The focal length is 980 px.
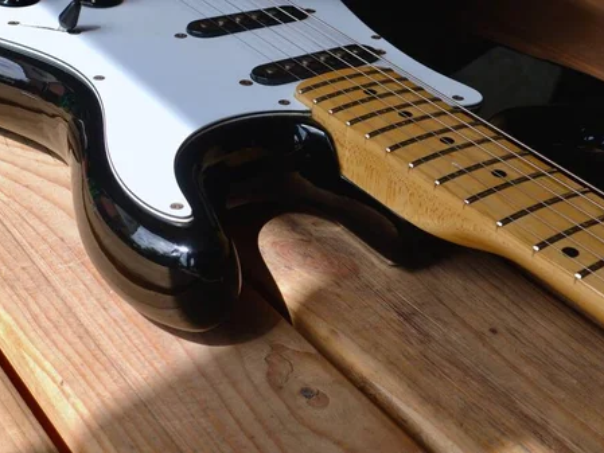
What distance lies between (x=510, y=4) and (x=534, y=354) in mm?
537

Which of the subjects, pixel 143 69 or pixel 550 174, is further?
pixel 143 69

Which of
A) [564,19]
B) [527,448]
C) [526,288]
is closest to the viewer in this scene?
[527,448]

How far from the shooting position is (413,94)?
714 millimetres

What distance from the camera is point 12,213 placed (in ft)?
2.43

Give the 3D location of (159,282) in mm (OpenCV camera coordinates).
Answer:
(-86, 34, 597)

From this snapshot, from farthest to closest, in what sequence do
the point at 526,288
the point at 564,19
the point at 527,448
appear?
the point at 564,19 → the point at 526,288 → the point at 527,448

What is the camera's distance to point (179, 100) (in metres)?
0.71

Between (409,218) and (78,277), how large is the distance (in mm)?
235

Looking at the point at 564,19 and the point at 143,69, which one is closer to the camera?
the point at 143,69

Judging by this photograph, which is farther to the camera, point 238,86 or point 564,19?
point 564,19

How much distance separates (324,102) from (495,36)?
14.8 inches

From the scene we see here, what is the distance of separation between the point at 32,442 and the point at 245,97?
0.93 ft

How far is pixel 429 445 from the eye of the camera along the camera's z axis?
0.58m

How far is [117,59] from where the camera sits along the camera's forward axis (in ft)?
2.49

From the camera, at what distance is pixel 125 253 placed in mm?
605

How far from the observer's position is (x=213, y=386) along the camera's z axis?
23.9 inches

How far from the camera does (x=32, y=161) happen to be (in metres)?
0.80

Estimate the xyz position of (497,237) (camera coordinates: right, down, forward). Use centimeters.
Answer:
(11, 1, 55)

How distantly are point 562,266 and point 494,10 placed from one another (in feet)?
1.96

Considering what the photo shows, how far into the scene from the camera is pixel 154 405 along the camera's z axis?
1.95ft

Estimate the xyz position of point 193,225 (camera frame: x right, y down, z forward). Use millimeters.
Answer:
(-66, -1, 599)

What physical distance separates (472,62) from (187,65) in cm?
22
